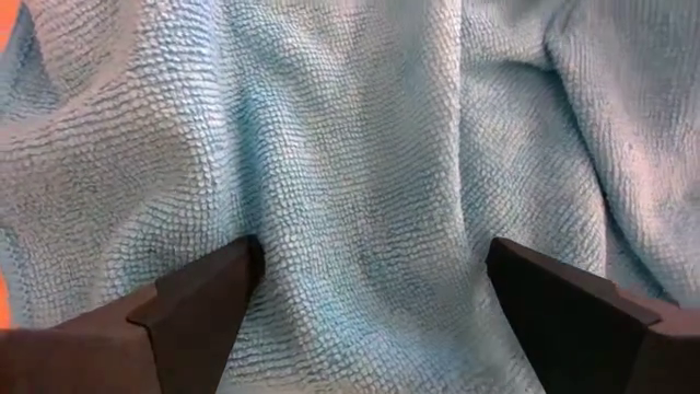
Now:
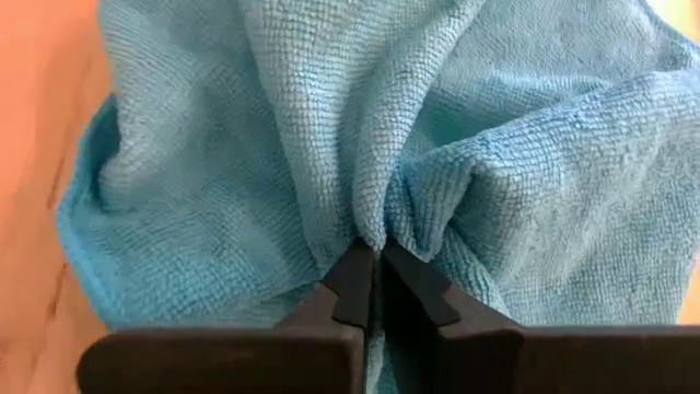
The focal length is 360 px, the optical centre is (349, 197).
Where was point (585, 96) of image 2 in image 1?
out of view
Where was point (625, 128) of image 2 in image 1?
out of view
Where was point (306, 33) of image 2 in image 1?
out of view
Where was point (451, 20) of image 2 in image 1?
out of view
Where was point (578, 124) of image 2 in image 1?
out of view
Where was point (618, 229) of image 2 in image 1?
out of view
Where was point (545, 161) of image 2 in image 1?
out of view
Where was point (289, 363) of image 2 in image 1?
on the gripper
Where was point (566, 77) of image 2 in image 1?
out of view
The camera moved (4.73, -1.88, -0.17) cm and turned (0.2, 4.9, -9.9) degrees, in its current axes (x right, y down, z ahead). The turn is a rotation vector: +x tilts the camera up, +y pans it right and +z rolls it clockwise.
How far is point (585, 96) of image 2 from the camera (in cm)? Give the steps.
Match in image 1: out of view, so can't triangulate
Depth by eye ≈ 11.7 cm
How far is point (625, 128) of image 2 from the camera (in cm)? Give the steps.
Match in image 1: out of view, so can't triangulate
Depth by eye ≈ 11.1 cm
